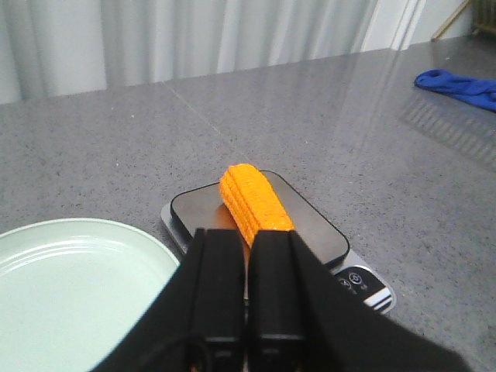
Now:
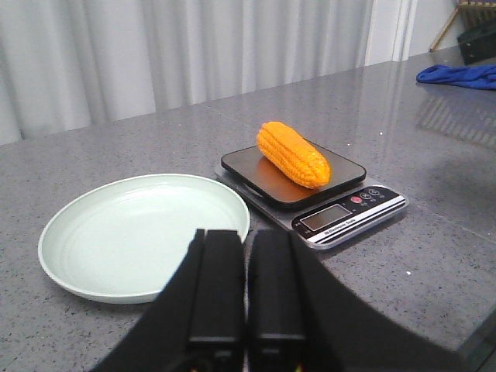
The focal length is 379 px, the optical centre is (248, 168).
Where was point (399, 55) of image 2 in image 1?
[399, 43]
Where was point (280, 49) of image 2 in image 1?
[268, 25]
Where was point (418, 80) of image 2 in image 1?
[416, 84]
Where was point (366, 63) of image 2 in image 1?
[362, 49]
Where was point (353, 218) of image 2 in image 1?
hidden
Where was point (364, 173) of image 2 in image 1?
[347, 250]
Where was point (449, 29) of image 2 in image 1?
[458, 18]
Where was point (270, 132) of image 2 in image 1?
[237, 185]
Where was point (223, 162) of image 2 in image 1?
[172, 208]
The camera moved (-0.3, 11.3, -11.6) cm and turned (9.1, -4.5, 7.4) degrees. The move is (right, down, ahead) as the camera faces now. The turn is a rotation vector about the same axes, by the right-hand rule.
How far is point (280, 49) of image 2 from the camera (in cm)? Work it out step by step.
In image 1: (268, 25)
Lens distortion: small
Corrected for the turn = (268, 25) rotated by (-9.1, 4.5, -7.4) degrees = (282, 87)
Parallax in y = 87 − 49 = 38 px
Pixels from centre = 87 − 168 = -81 px
Depth = (focal length × move down − pixels from centre × move ahead) ÷ parallax = (379 × 11.3 − (-81) × (-11.6)) ÷ 38 = (4282.7 − 939.6) ÷ 38 = 3343.1 ÷ 38 = 88.0 cm
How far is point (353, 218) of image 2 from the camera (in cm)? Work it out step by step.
In image 1: hidden, so can't triangulate
Depth ≈ 39.4 cm
